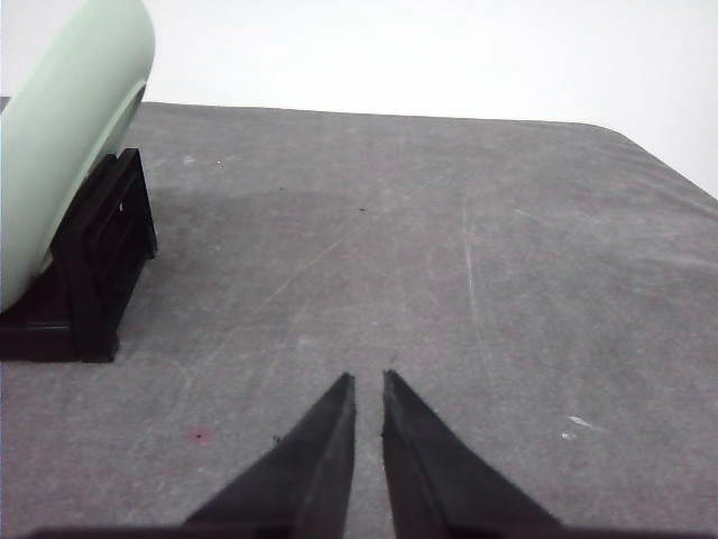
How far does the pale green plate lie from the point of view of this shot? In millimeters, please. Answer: 205 mm
